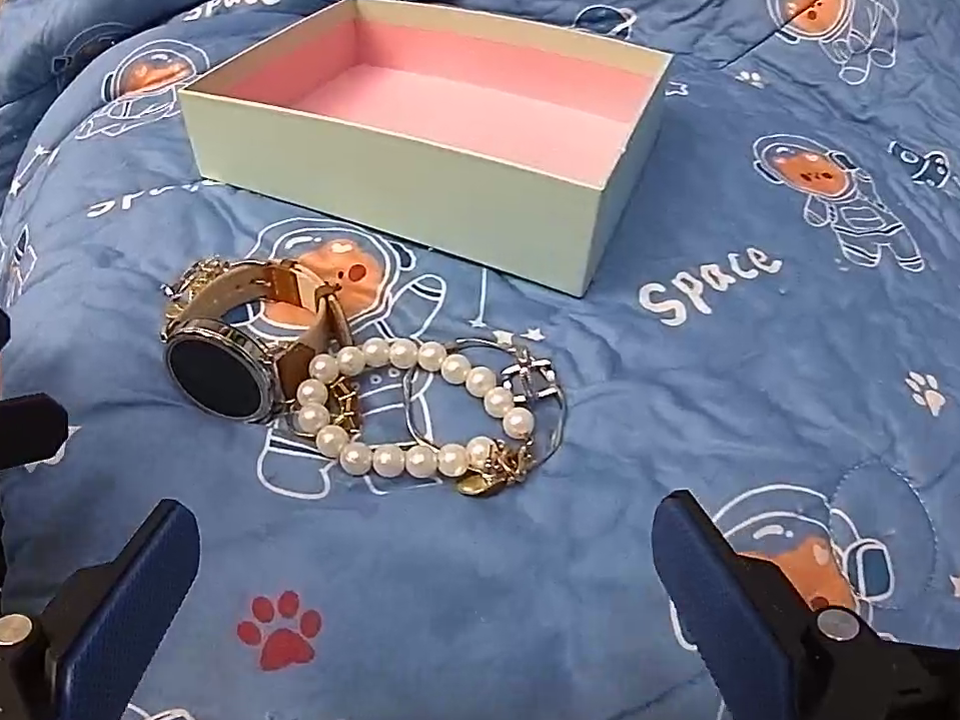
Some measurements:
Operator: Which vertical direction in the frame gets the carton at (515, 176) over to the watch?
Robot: Down.
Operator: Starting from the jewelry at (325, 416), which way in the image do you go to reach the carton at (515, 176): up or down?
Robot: Up.
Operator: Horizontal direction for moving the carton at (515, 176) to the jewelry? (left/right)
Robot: Left.
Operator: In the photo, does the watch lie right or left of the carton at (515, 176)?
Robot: Left.
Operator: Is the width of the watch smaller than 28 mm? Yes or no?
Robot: No.
